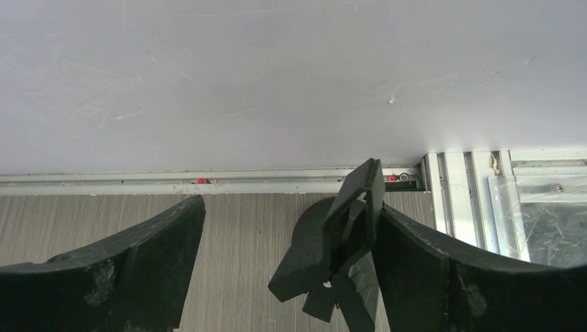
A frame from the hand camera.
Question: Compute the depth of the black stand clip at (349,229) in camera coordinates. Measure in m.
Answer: Somewhere near 0.122 m.

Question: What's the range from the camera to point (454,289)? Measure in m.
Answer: I'd say 0.071 m.

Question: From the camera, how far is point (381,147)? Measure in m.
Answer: Around 0.329 m.

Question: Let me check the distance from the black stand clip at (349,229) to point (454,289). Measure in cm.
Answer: Approximately 5.4 cm.

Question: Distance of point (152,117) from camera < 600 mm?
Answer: yes

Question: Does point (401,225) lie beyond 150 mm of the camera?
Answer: no

